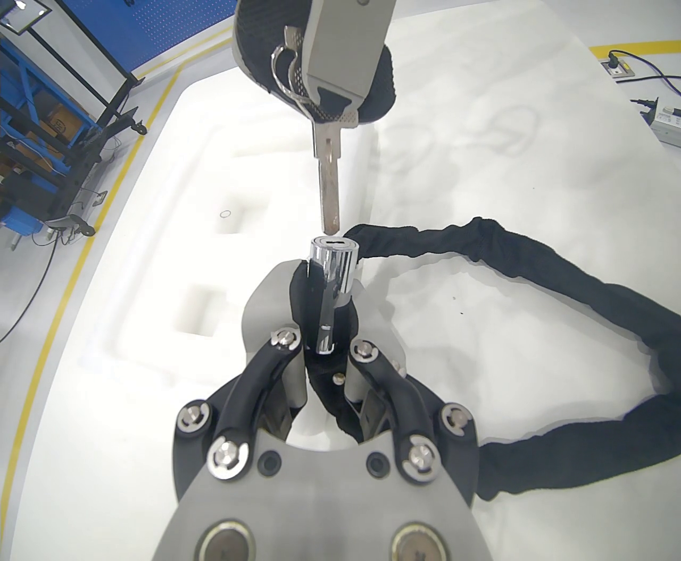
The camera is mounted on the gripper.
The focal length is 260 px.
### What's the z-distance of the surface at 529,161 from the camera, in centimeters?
21.1

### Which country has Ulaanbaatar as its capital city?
Ulaanbaatar is the capital city of Mongolia.

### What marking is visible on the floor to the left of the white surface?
A yellow line

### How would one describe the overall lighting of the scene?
Bright and even

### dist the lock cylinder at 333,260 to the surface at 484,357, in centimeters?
13.2

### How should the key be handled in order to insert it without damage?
Align it with the keyway and push gently

